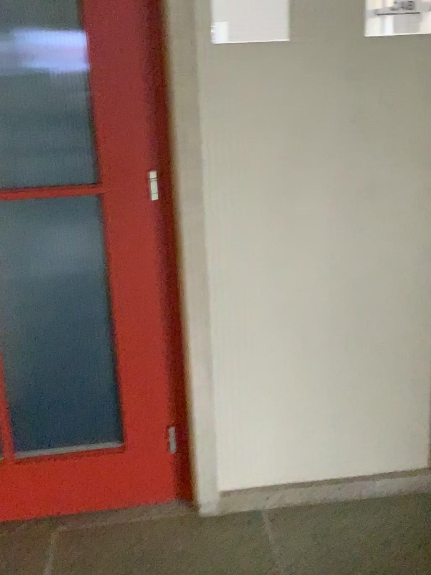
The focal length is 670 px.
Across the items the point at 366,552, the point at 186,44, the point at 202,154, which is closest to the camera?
the point at 186,44

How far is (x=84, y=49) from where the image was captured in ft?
6.09

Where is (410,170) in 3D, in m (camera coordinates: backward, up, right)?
(-2.01, 0.35, 0.59)

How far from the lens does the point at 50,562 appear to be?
6.88 feet

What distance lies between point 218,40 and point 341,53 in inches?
14.0

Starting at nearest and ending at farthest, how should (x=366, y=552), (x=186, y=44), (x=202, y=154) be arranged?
(x=186, y=44)
(x=202, y=154)
(x=366, y=552)

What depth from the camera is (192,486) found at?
7.48 feet

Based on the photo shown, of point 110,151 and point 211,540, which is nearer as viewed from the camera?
point 110,151

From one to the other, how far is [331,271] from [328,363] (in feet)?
1.01

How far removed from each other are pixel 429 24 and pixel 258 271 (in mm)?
867

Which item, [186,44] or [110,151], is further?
[110,151]

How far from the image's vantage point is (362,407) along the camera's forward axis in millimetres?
2255

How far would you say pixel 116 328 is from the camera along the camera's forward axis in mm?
2116

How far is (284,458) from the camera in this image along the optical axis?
2.28m

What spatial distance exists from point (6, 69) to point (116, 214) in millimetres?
516

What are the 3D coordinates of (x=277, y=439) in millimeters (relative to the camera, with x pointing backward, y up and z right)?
(-2252, -498, 206)

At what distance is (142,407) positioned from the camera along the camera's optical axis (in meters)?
2.22

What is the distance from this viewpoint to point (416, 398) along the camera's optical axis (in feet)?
7.44

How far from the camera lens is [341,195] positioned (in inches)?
79.3

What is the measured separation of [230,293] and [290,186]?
377 millimetres

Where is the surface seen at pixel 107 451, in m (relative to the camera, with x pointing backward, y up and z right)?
(-2.26, -0.54, -0.36)

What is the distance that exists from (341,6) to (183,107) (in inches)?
20.6
